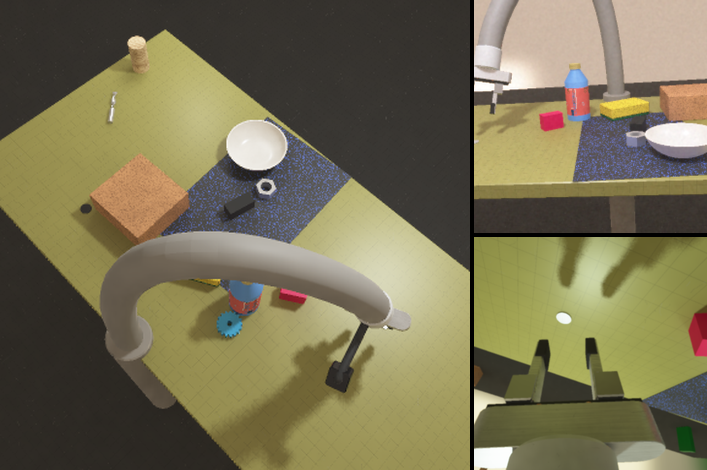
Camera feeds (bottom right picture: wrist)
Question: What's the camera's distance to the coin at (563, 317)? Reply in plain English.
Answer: It's 23.2 cm away.

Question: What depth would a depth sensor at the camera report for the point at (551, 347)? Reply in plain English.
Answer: 31.2 cm or so.

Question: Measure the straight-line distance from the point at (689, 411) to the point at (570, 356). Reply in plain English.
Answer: Somewhere around 34.1 cm.

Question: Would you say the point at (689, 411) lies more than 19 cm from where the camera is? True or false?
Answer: true

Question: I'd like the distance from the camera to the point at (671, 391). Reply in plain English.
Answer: It's roughly 37.5 cm from the lens.

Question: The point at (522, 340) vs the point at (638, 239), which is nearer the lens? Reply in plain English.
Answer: That's the point at (638, 239).

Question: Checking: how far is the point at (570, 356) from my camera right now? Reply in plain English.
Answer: The point at (570, 356) sits about 32.9 cm away.

